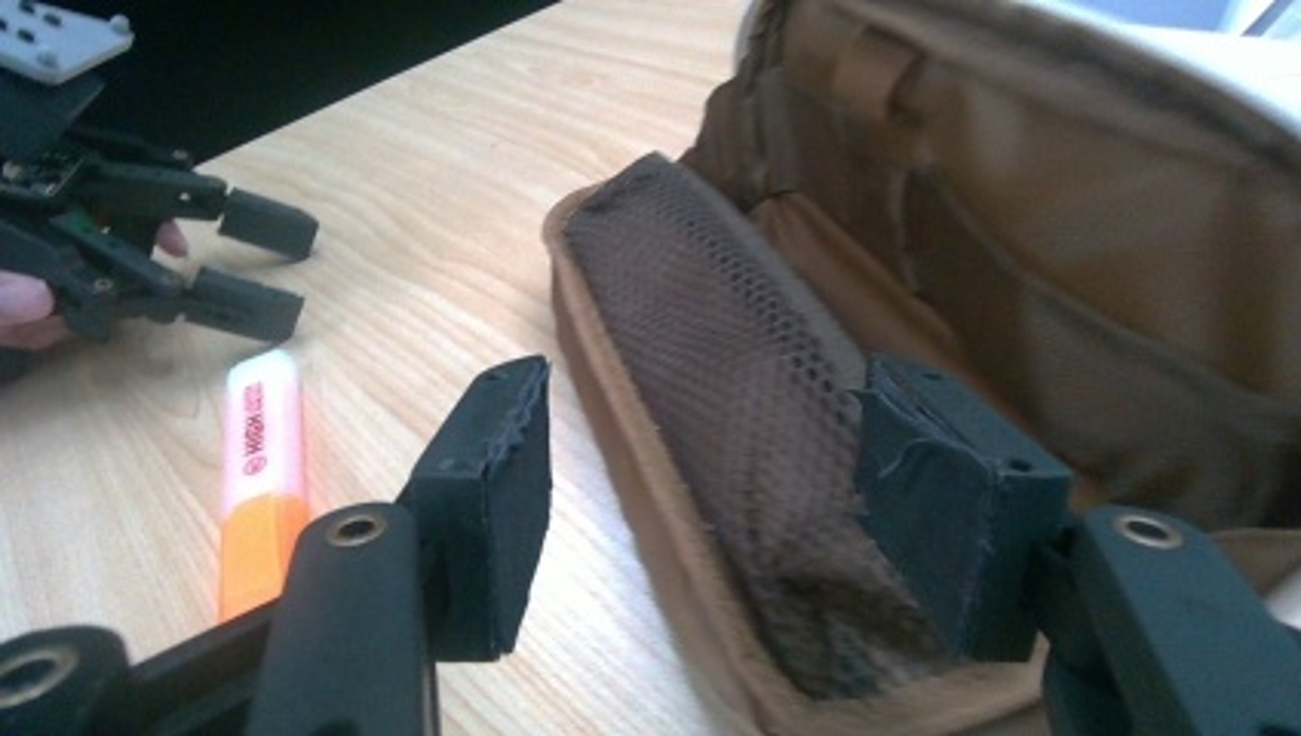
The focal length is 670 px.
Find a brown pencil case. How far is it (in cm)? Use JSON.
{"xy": [968, 194], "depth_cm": 16.8}
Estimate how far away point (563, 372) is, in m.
0.250
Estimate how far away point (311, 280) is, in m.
0.326
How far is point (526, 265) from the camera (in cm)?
30.5
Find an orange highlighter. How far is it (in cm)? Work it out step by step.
Pixel: (265, 495)
Edges: (225, 485), (302, 487)
Apparent size = √((302 − 225)² + (487 − 485)²) = 77 px
True size ≈ 2.5 cm
Depth = focal length × true size / apparent size = 670 × 2.5 / 77 = 21.8 cm
